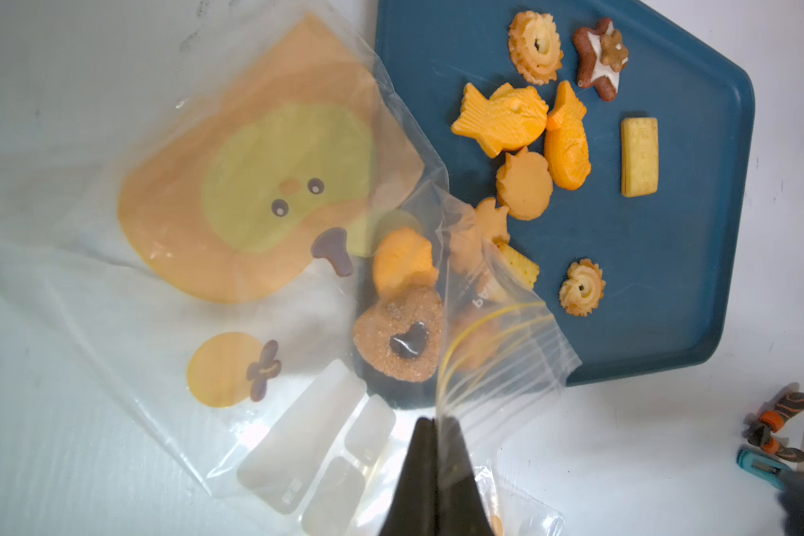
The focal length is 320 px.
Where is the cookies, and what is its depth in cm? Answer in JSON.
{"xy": [500, 122], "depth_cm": 18.2}
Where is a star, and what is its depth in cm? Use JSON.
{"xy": [600, 59], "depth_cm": 21.4}
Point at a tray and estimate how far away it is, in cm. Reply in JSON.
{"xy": [673, 291], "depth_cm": 29.6}
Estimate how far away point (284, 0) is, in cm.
14.8
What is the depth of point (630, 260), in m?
0.265
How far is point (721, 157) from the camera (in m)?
0.310
